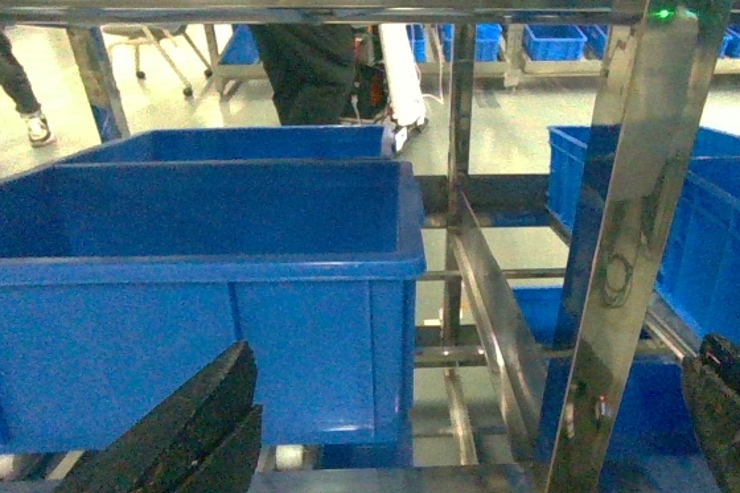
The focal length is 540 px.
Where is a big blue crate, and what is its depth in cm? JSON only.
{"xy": [169, 151], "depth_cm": 101.6}
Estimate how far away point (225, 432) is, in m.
0.086
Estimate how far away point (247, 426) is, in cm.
9.7
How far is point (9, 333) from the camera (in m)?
0.389
